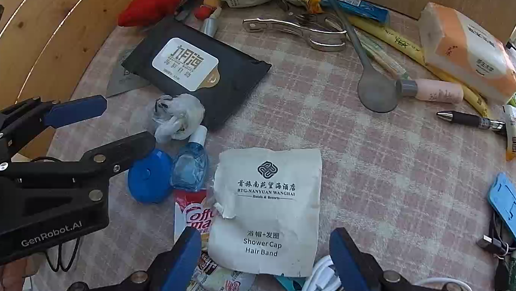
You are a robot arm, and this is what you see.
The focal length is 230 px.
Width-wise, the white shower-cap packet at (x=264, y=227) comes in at 2.9 inches.
